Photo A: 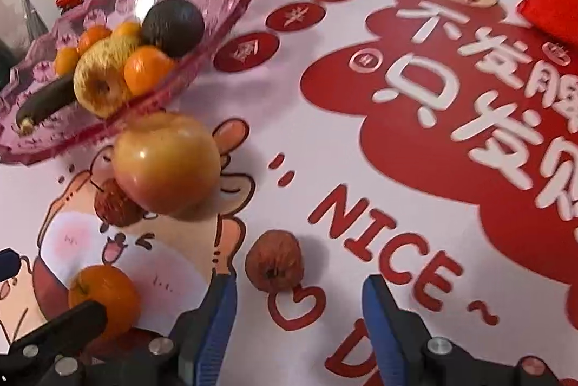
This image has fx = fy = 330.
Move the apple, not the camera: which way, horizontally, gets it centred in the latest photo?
right
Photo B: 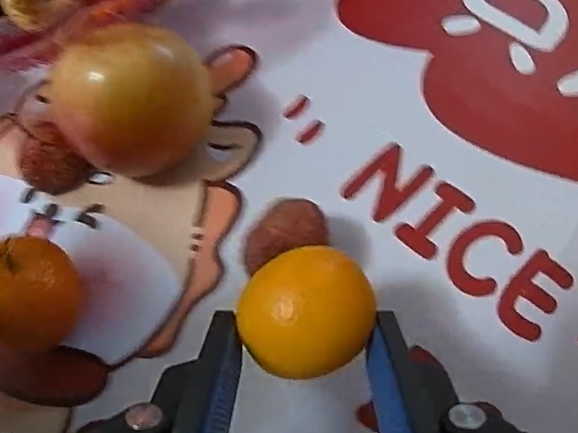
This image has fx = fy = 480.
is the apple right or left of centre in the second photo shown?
left
